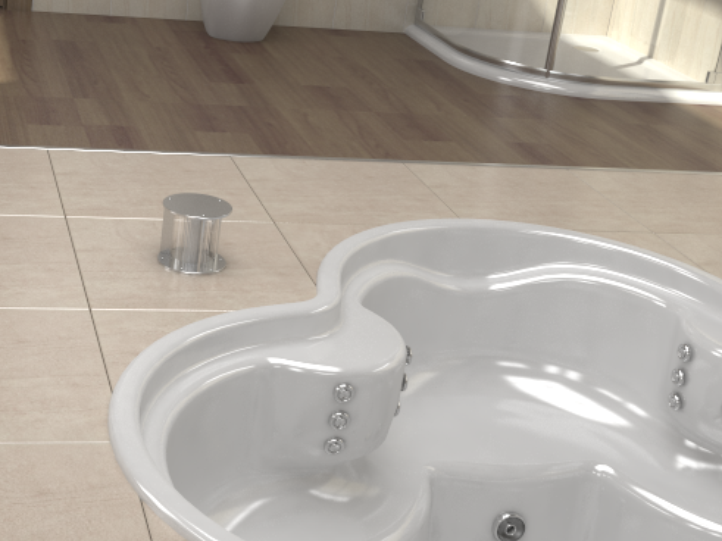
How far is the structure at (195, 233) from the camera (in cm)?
281.0
